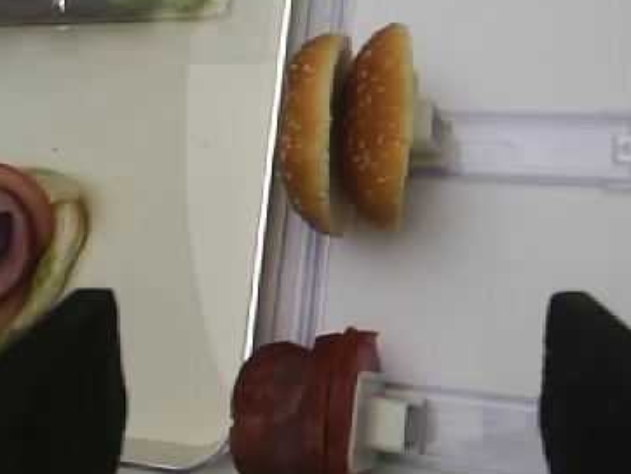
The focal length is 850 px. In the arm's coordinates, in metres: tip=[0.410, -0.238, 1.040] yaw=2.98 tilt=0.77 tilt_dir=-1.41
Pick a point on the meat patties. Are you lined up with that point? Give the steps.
Meat patties: at (304, 412)
Where the gripper would land, going straight down: (513, 404)
Offset right in the picture ≈ -0.078 m
Offset up in the picture ≈ -0.005 m
Picture right, in the arm's axes = (cos(yaw), sin(yaw)) = (cos(2.98), sin(2.98)) = (-0.987, 0.161)
Picture up, in the arm's axes = (-sin(yaw), cos(yaw)) = (-0.161, -0.987)
Move = offset right * picture right + offset up * picture up = -0.078 * (-0.987, 0.161) + (-0.005) * (-0.161, -0.987) = (0.078, -0.008) m
Goal = tip + move = (0.410, -0.238) + (0.078, -0.008) = (0.488, -0.246) m
Length of the move = sqrt(0.078^2 + (-0.008)^2) = 0.078 m
Lined up (within 0.02 m)? 0.078 >= 0.02, so no
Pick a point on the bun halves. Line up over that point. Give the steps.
Bun halves: at (347, 129)
Where the gripper would land, going straight down: (513, 404)
Offset right in the picture ≈ -0.056 m
Offset up in the picture ≈ 0.109 m
Picture right, in the arm's axes = (cos(yaw), sin(yaw)) = (cos(2.98), sin(2.98)) = (-0.987, 0.161)
Picture up, in the arm's axes = (-sin(yaw), cos(yaw)) = (-0.161, -0.987)
Move = offset right * picture right + offset up * picture up = -0.056 * (-0.987, 0.161) + 0.109 * (-0.161, -0.987) = (0.038, -0.117) m
Goal = tip + move = (0.410, -0.238) + (0.038, -0.117) = (0.448, -0.355) m
Length of the move = sqrt(0.038^2 + (-0.117)^2) = 0.123 m
Lined up to begin with (within 0.02 m)? 0.123 >= 0.02, so no
